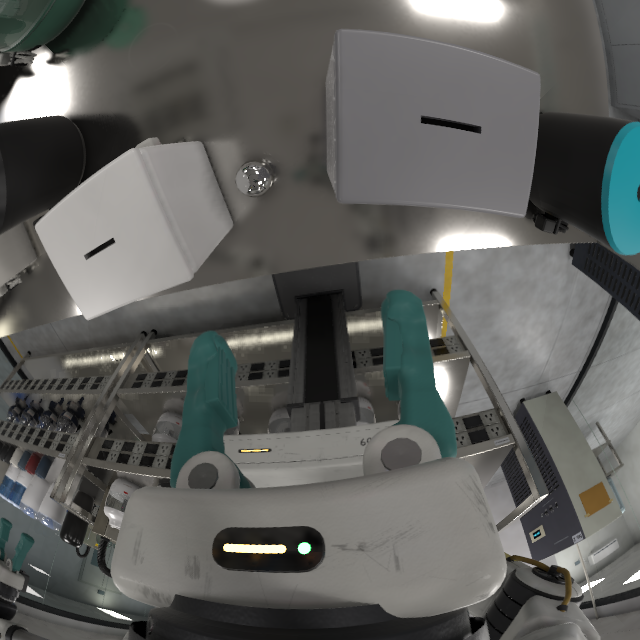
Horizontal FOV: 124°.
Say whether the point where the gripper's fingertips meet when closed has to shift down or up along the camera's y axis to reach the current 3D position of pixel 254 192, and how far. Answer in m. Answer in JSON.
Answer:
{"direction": "up", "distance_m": 0.160}

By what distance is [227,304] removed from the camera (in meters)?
1.707

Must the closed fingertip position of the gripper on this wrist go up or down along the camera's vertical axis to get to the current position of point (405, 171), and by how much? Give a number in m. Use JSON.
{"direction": "up", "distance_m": 0.113}

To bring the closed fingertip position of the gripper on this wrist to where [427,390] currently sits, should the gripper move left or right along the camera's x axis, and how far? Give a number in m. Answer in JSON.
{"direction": "right", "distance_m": 0.036}

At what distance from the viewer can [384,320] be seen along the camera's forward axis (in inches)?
4.19

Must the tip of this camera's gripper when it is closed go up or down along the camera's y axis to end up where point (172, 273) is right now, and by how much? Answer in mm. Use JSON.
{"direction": "up", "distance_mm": 48}

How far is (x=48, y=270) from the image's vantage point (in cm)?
41.3

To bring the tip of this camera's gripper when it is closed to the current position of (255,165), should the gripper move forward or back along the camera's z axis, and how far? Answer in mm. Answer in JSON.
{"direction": "forward", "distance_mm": 191}

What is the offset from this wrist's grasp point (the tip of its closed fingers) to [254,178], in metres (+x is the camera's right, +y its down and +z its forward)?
(-0.071, -0.173, 0.193)

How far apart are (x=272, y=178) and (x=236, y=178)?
0.146 feet

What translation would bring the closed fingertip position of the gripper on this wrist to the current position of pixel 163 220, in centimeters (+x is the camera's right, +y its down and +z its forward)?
(-12.9, -9.1, 9.8)

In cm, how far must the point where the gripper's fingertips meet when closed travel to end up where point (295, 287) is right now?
126.6

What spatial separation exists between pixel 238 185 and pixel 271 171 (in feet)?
0.144

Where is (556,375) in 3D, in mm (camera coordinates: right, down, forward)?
(2316, 543, 2202)

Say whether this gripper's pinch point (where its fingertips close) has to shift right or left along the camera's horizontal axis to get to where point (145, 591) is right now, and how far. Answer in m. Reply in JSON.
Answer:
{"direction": "left", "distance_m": 0.024}

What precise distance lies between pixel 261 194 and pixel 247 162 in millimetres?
45

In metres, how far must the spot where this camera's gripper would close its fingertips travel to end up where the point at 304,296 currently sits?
1.279

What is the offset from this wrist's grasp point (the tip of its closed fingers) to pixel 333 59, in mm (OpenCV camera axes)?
(17, -196, 34)

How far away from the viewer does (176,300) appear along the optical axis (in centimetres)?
168.1

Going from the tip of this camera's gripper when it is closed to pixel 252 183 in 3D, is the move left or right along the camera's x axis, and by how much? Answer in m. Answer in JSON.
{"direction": "left", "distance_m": 0.074}
